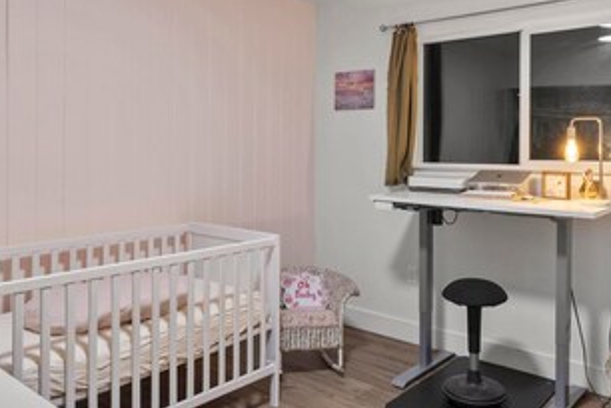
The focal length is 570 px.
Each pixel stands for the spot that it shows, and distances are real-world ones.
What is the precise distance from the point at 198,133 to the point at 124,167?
518 millimetres

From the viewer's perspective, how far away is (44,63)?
8.49ft

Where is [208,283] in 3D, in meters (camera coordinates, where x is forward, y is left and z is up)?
(2.61, 0.43, -0.34)

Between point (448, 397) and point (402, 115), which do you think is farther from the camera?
point (402, 115)

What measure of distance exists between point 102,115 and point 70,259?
0.72 meters

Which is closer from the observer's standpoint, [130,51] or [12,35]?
[12,35]

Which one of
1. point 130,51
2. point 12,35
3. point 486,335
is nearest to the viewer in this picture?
point 12,35

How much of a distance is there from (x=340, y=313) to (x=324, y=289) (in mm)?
224

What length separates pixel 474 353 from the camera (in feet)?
9.72

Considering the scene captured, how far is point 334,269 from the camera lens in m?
4.11

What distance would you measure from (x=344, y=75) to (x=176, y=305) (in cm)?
208

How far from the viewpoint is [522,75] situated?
318 centimetres

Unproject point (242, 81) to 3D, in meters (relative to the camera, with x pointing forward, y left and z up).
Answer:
(3.52, 0.40, 0.79)

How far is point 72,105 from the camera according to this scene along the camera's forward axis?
2717mm

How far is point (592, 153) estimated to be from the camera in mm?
3013

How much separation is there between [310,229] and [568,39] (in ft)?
6.93

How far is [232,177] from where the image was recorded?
354cm

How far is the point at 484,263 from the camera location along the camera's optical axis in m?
3.44

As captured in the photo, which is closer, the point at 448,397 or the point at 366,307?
the point at 448,397

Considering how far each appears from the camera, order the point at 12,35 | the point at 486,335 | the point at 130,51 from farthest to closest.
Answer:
the point at 486,335 → the point at 130,51 → the point at 12,35

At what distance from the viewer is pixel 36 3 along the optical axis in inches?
99.3

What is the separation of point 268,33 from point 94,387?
2.39 meters

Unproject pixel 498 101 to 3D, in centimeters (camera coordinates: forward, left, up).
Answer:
(332, -115, 62)
